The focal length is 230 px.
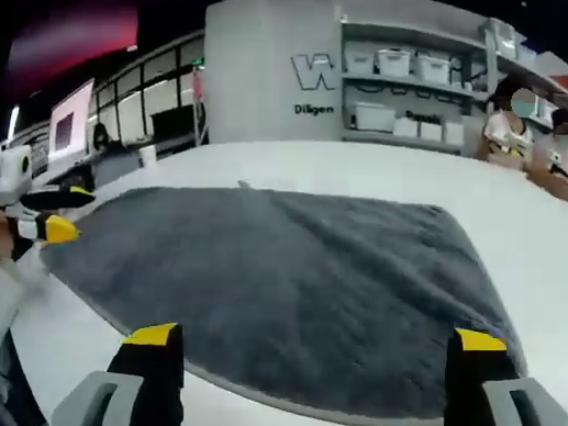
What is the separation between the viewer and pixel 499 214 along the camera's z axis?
0.297 metres

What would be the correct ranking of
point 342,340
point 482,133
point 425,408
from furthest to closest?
point 482,133, point 342,340, point 425,408

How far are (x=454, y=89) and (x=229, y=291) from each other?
7.720 feet

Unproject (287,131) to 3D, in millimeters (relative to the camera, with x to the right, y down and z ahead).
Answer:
(26, -1012, 2754)

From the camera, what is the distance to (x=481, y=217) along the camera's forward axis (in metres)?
0.290

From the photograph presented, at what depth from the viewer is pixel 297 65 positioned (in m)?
2.374

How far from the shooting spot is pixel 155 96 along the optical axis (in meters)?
3.566

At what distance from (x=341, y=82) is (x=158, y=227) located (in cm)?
202.9

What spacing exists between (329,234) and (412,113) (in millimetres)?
2677

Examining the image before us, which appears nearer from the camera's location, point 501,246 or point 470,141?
point 501,246

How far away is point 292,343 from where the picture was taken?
0.140 metres

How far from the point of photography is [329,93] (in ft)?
7.949

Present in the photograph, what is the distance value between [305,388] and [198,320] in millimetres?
98

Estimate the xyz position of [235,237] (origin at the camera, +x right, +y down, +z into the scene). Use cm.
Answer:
(-5.8, 2.9, 27.5)

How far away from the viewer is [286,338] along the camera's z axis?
14.4 centimetres

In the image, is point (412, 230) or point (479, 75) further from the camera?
point (479, 75)

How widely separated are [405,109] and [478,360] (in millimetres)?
2825

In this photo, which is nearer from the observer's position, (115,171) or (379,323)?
(379,323)

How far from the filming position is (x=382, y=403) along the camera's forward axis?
0.090m

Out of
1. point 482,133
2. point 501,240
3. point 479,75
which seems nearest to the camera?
point 501,240

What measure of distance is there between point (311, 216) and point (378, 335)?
0.639 ft

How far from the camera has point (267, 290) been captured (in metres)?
0.191

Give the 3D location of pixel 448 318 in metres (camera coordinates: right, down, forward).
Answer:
(0.127, 0.083, 0.134)
